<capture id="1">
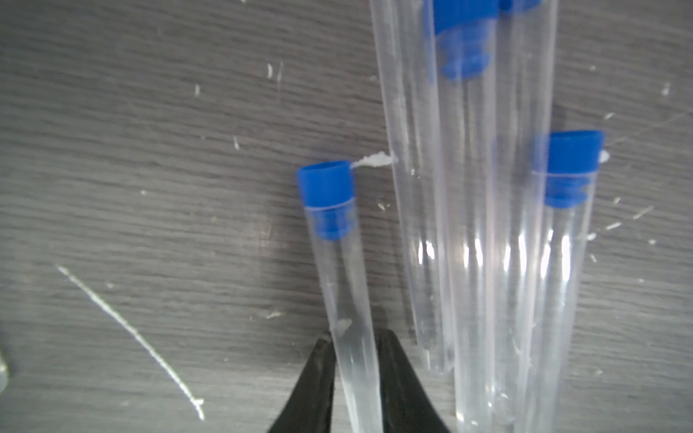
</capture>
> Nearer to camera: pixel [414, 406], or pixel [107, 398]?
Pixel [414, 406].
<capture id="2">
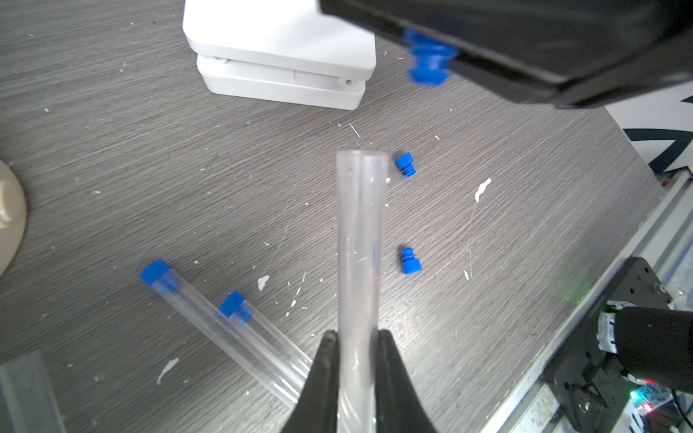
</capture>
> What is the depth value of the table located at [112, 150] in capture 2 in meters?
0.183 m.
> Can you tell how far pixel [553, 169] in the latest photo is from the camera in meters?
0.312 m.
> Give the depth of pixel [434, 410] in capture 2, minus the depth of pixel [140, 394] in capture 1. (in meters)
0.102 m.
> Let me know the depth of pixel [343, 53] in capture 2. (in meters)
0.196 m.
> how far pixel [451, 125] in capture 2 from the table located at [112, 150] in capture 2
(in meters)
0.319 m.
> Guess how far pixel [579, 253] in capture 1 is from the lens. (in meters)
0.090 m.
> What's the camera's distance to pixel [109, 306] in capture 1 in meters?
0.085 m.
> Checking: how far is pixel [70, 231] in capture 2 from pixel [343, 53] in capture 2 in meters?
0.230 m.
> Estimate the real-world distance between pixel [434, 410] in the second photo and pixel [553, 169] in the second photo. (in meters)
0.303 m.
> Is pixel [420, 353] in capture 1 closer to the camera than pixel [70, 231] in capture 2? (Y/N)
Y.
